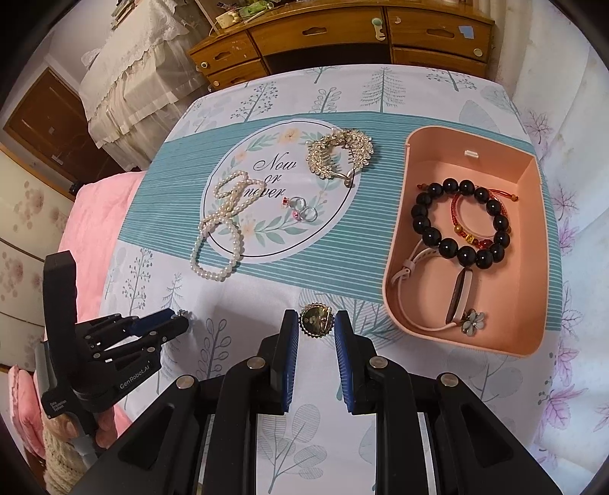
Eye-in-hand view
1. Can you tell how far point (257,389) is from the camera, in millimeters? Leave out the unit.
69
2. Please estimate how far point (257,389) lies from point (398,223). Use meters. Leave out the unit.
0.131
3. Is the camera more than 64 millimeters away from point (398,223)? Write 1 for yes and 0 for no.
1
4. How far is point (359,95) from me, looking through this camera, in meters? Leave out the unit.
0.266
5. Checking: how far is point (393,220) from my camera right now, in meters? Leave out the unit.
0.200
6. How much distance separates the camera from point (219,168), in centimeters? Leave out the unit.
29.0
